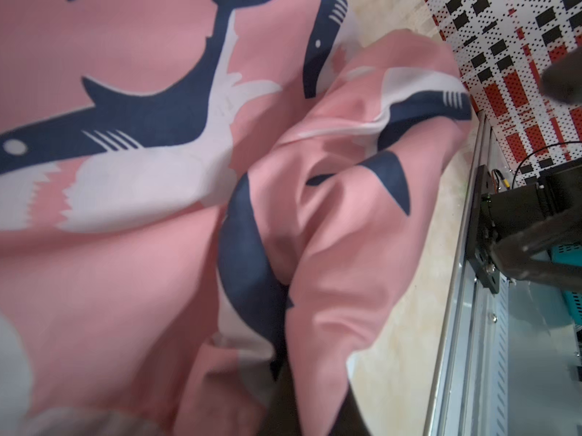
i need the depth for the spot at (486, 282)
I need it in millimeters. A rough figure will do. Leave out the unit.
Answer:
274
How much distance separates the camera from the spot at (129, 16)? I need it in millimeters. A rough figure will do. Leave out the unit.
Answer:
90
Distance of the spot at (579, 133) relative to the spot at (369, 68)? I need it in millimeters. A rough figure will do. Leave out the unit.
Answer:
616
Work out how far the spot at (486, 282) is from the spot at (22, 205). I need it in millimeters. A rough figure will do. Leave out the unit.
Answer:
373
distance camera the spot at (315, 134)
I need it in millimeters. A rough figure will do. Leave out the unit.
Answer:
97
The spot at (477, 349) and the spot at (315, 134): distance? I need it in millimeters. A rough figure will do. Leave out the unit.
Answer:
274
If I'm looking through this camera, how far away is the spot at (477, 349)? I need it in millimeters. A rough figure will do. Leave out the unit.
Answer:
234
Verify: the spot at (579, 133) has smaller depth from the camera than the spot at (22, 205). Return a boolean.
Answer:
False
